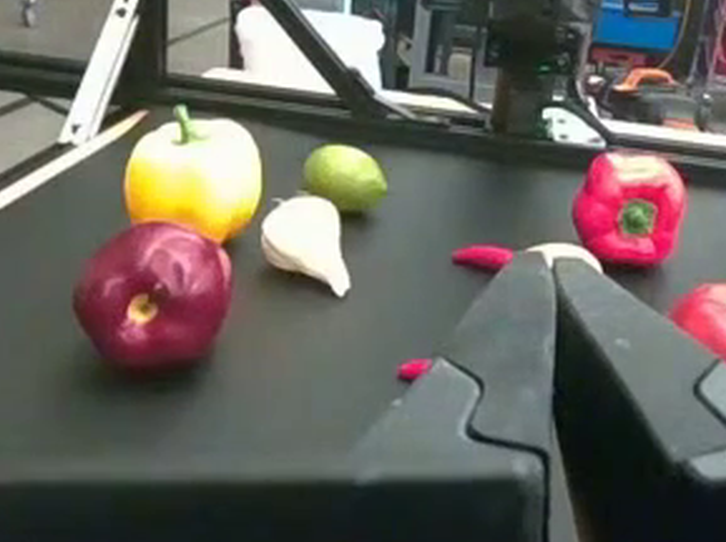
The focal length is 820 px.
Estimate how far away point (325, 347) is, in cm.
43.4
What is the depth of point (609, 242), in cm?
55.2
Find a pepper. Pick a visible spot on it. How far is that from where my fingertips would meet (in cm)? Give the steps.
Where the fingertips would meet: at (557, 291), depth ~ 10.9 cm
Pepper: at (631, 196), depth ~ 54.6 cm
Ahead = object depth - fingertip depth = 54.6 - 10.9 = 43.7 cm
Right of the fingertips ~ 9.2 cm
Down from the fingertips ~ 1.1 cm
Straight-line distance = sqrt(ahead**2 + right**2 + down**2) = sqrt(43.7**2 + 9.2**2 + 1.1**2) = 44.7 cm
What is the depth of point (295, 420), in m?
0.38
